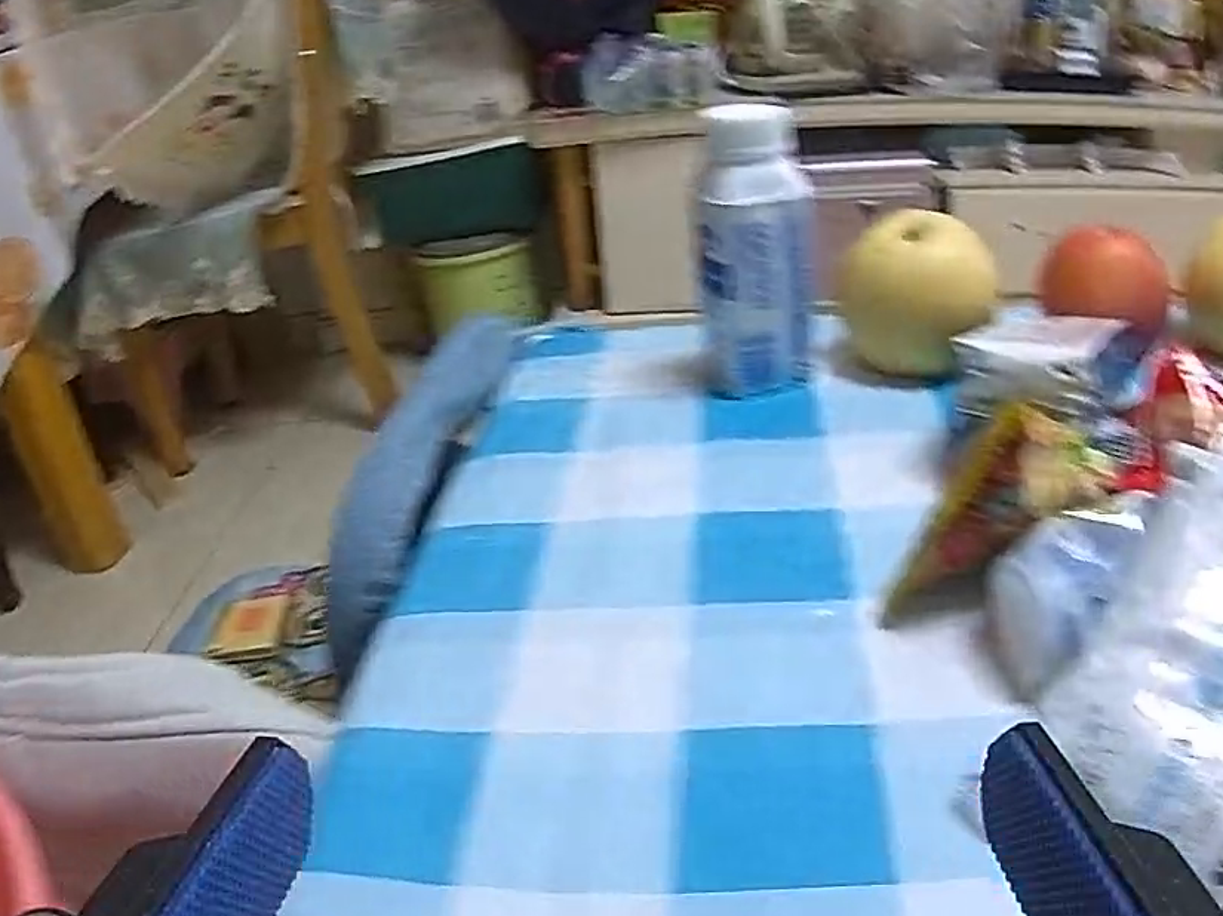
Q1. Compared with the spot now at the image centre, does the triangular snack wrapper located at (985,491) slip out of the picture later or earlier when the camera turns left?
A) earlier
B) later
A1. A

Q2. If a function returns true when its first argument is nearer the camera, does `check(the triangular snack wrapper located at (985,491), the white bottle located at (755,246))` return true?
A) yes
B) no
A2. A

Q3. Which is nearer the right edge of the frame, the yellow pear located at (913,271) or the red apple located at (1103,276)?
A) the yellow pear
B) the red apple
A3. B

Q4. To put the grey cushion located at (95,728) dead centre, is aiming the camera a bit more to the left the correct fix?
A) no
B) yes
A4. B

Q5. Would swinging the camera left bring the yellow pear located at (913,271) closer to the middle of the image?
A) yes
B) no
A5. B

